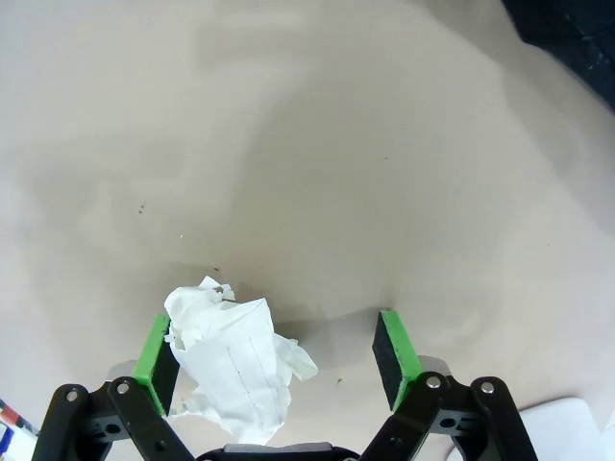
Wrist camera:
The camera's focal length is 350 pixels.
Quick sanity check: the crumpled white paper wad at (231,369) more than 0.25 meters out from the camera? Return a boolean.
Answer: False
hey which is further back, the surface at (169,14) or the surface at (213,167)
Answer: The surface at (213,167).
Which is the closer of the two, the surface at (193,271) or the surface at (453,171)?
Answer: The surface at (453,171).
Depth to the surface at (213,314), please. Answer in meters.
Answer: 0.102 meters.
Find the distance between the surface at (370,65) and the camera. Answer in meters.
Answer: 0.091 meters.
What is the depth value of the surface at (246,167), in meters?
Answer: 0.109 meters.
How distant is the surface at (193,271) from the crumpled white paper wad at (231,369), in meters?
Answer: 0.046 meters.
